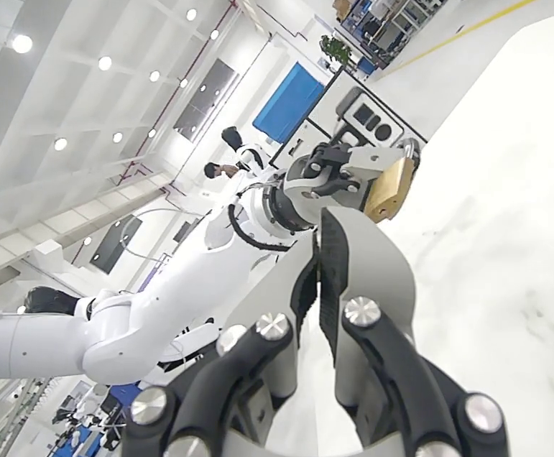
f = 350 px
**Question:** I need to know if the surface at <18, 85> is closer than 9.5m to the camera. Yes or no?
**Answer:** yes

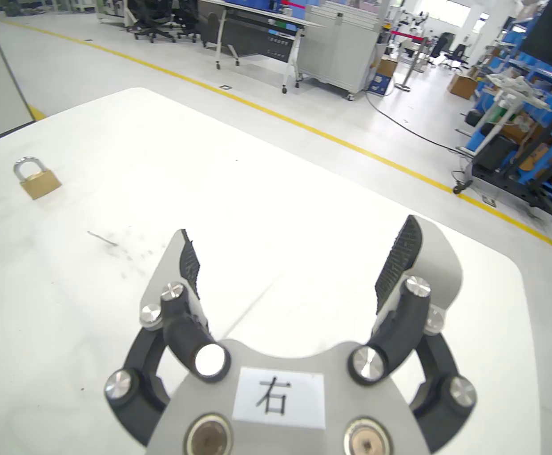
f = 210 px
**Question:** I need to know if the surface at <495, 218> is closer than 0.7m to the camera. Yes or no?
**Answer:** no

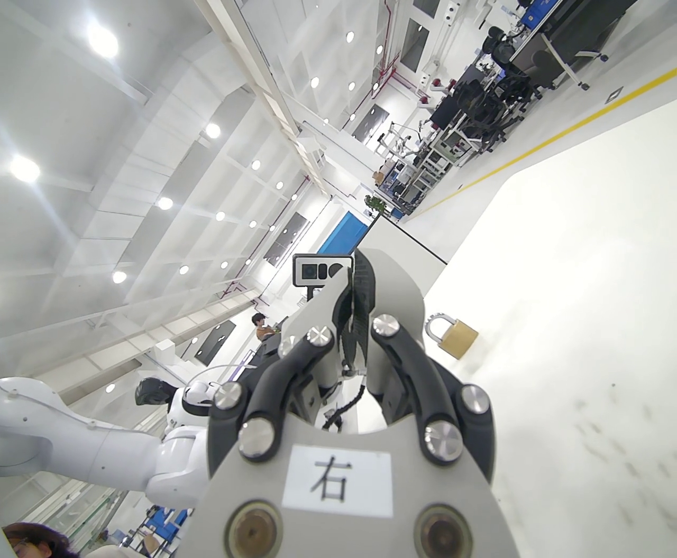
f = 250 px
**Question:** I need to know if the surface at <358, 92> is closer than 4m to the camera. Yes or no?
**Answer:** no

